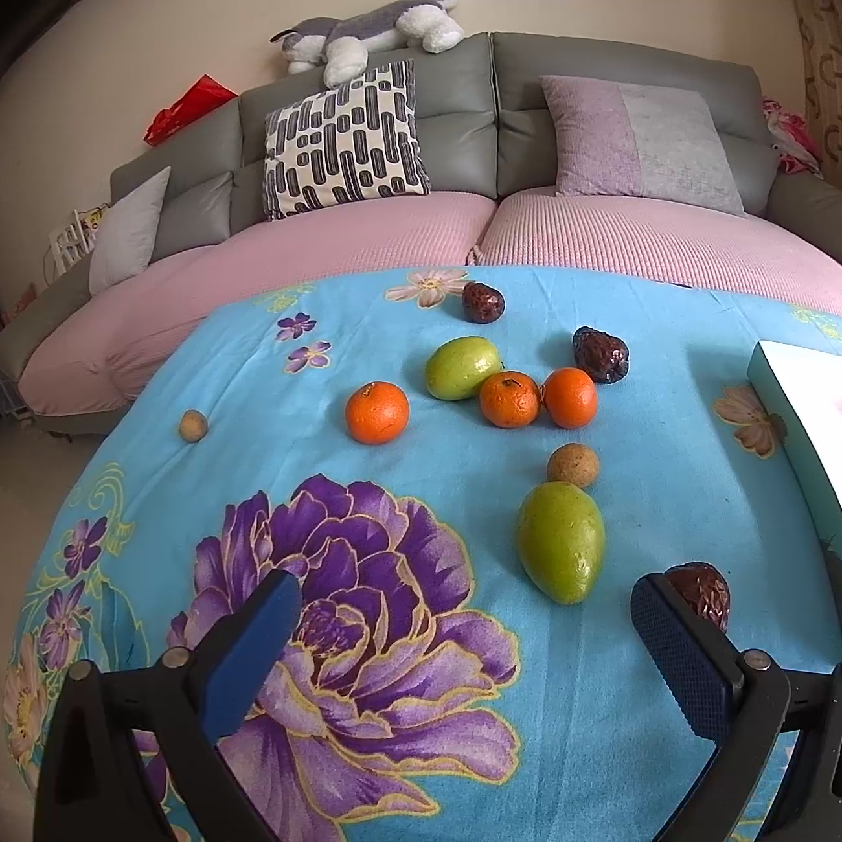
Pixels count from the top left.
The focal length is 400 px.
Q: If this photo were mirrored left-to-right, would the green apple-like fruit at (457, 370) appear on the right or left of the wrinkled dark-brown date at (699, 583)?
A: Right
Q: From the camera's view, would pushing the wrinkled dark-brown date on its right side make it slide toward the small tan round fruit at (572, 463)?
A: Yes
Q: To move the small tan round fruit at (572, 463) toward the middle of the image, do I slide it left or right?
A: Left
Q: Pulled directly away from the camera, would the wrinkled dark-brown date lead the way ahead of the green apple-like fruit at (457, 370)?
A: No
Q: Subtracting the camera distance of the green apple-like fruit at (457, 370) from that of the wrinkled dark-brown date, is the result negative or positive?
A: Negative
